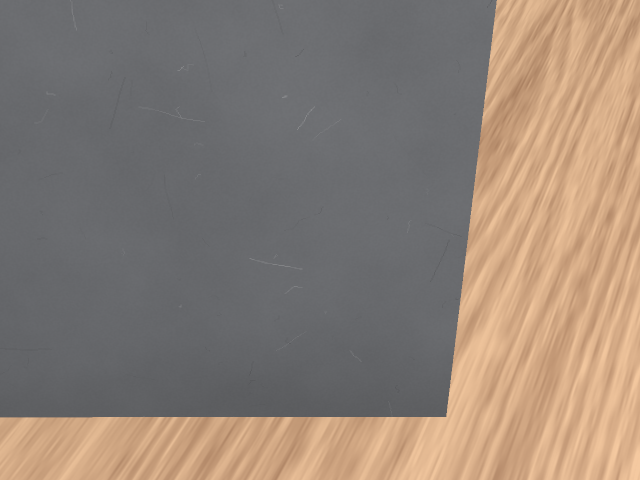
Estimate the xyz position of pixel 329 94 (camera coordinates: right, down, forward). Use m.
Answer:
(0.003, -0.044, 0.447)

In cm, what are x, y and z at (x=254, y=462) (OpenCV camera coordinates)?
(-2.2, 7.4, 49.3)

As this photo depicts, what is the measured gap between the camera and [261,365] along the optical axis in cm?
50.1

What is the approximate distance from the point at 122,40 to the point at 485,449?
18.6cm

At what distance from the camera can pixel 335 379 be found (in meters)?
0.506

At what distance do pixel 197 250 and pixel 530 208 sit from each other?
8.32 inches

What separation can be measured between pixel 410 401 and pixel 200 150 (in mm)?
122

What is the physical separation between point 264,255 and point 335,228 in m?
0.025

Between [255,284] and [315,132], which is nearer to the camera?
[315,132]

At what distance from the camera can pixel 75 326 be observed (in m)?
0.487

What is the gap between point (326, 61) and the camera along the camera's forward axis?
0.441m

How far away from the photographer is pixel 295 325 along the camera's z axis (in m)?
0.493

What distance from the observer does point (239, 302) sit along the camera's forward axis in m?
0.486

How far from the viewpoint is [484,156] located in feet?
2.221

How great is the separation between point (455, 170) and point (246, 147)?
6.6cm

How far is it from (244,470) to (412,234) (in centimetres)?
9.6

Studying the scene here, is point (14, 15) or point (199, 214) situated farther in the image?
point (199, 214)

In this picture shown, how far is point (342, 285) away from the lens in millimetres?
485

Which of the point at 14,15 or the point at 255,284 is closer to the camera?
the point at 14,15

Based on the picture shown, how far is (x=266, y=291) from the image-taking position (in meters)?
0.484

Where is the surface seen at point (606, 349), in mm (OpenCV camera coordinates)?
(107, 41, 556)
